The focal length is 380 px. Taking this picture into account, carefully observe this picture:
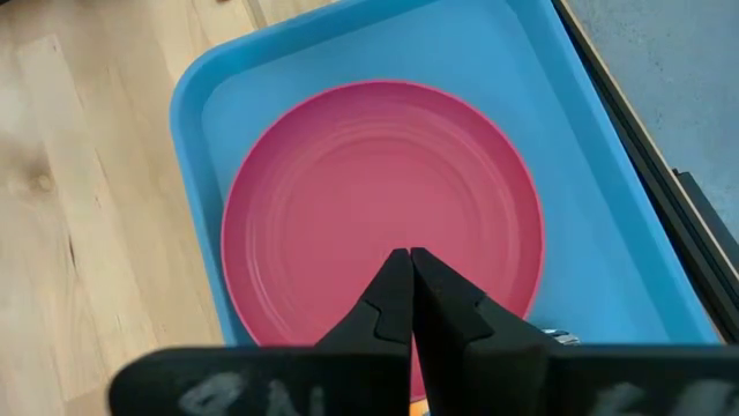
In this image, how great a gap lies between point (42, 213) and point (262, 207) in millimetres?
226

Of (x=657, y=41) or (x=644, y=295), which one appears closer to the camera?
(x=644, y=295)

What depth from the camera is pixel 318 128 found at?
0.32m

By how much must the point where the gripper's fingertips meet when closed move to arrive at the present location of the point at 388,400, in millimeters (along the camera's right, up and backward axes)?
(-8, 0, 74)

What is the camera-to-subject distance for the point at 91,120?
1.204 ft

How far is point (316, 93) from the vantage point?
34.4 centimetres

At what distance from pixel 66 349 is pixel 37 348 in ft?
0.09

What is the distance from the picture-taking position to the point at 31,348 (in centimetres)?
33.2

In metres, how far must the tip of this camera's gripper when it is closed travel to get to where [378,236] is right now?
0.20

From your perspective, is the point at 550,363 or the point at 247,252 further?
the point at 247,252

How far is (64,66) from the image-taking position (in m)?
0.38

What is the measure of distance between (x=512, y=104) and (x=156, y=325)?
36.7 cm

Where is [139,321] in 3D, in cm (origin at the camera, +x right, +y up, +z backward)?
(-20.1, -10.0, -32.8)

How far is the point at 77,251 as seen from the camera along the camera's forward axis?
0.34m

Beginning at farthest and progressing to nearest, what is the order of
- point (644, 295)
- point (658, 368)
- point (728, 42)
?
point (728, 42)
point (644, 295)
point (658, 368)

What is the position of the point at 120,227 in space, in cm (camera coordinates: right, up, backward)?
(-22.9, -1.7, -34.5)

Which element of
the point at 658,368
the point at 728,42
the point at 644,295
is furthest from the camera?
the point at 728,42

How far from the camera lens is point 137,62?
0.37m

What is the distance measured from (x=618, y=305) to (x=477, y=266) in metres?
0.12

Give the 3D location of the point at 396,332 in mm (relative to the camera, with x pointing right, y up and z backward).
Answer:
(5, -20, -62)

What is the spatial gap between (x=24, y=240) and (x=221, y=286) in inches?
8.37

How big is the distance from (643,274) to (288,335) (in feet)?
0.93

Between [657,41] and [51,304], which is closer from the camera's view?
[51,304]

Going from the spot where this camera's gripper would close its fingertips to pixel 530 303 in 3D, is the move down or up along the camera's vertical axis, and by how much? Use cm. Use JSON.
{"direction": "down", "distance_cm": 4.9}

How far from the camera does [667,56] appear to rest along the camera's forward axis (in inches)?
43.57

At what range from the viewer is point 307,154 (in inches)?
12.69

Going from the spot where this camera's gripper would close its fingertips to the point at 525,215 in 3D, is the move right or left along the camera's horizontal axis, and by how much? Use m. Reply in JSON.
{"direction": "right", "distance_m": 0.111}
